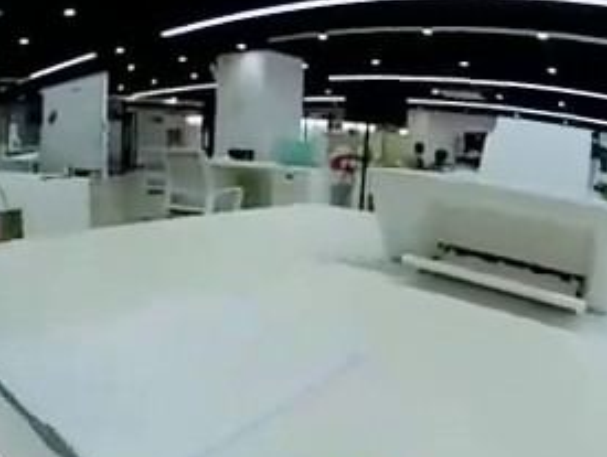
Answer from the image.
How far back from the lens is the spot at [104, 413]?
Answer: 25.8 cm
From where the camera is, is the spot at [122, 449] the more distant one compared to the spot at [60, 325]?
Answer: No
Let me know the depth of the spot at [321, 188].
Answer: 411.6 cm
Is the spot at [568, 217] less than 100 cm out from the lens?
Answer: Yes
